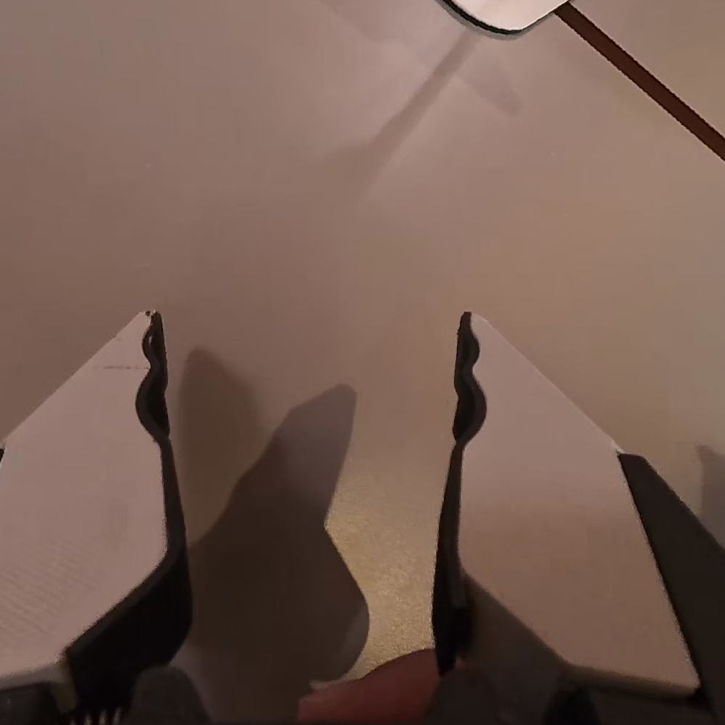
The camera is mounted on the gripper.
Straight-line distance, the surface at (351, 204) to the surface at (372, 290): 1.4 inches.
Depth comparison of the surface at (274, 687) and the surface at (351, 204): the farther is the surface at (351, 204).
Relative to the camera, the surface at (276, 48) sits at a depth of 9.3 inches.
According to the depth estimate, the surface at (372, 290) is 8.0 inches from the camera.
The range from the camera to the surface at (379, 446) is 7.1 inches.
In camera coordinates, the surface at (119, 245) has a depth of 6.8 inches.
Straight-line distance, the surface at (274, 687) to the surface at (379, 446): 2.8 inches.
